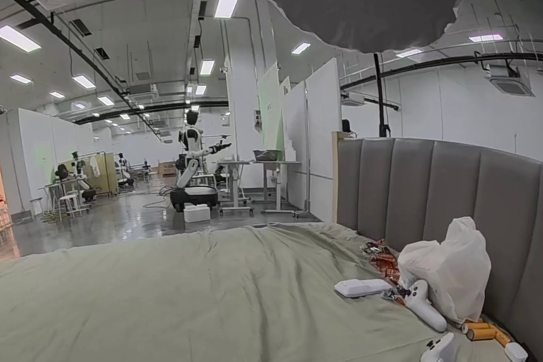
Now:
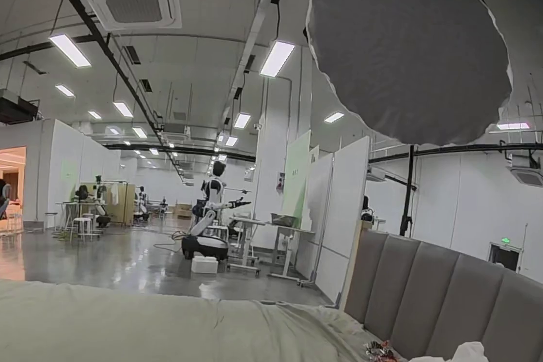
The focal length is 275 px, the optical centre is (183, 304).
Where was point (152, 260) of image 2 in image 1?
[145, 220]
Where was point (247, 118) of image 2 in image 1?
[211, 64]
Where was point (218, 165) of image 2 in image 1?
[191, 114]
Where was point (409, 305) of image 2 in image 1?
[396, 200]
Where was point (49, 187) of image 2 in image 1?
[28, 176]
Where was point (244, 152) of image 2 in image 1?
[216, 99]
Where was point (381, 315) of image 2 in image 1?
[372, 217]
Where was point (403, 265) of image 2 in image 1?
[383, 165]
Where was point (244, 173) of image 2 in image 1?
[221, 119]
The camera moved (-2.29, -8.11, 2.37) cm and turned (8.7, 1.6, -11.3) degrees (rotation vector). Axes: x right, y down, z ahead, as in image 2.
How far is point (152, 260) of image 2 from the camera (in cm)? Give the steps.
Same point in image 1: (145, 220)
Lens distortion: small
Corrected for the turn = (145, 220) rotated by (-8.7, -1.6, 11.3) degrees = (151, 257)
Disparity in y = 257 − 260 = -3 px, too small to triangulate
Depth by eye ≈ 397.5 cm
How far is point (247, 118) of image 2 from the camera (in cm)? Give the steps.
Same point in image 1: (211, 64)
Lens distortion: too large to triangulate
Depth by eye ≈ 562.1 cm
